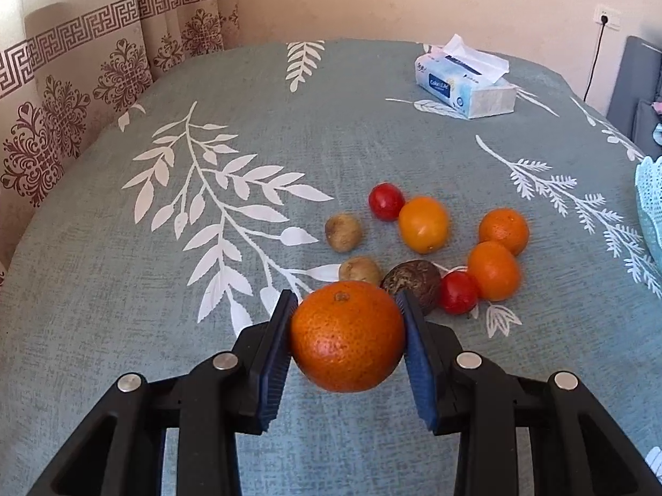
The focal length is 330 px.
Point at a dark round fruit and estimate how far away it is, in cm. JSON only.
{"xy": [417, 275], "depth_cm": 19.1}
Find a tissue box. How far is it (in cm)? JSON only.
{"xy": [453, 81], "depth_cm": 37.9}
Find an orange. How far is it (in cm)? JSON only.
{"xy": [348, 325], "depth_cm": 9.0}
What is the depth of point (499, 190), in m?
0.289
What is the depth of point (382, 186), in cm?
25.6
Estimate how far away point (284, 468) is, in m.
0.127
